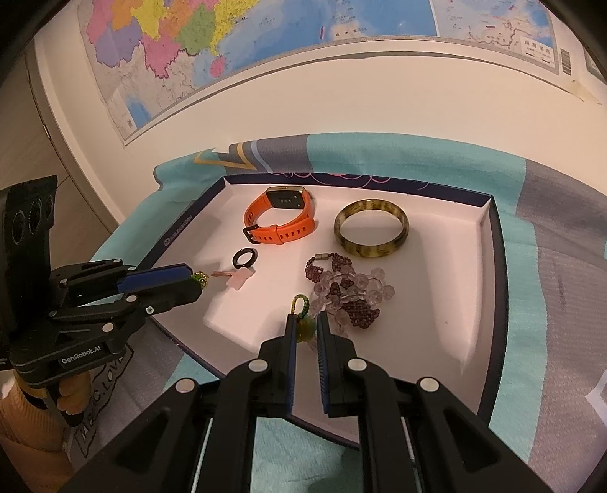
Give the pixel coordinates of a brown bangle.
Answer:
(371,230)

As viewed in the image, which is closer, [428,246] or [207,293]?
[428,246]

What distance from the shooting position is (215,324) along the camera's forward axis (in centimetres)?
16.5

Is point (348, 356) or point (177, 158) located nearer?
point (348, 356)

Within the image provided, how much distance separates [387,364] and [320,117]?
264 mm

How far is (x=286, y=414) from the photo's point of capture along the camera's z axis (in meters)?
0.062

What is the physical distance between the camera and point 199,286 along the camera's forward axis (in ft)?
0.482

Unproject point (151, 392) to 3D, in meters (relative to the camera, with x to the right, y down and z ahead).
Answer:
(-0.124, 0.116, 0.133)

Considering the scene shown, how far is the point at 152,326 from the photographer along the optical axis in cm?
18.2

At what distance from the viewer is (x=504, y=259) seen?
4.06 inches

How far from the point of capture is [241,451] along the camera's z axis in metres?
0.040

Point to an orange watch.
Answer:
(282,221)

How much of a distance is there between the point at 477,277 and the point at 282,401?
15.0 cm

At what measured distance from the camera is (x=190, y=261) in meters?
0.226

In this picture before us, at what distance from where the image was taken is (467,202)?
15.6 cm

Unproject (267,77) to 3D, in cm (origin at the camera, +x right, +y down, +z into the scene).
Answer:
(-4.5, -21.4, 23.8)

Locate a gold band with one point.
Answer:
(200, 278)

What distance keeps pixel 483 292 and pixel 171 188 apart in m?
0.538

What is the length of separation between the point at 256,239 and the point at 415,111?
20.7 cm

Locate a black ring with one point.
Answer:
(245, 259)

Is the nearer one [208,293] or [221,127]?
[208,293]
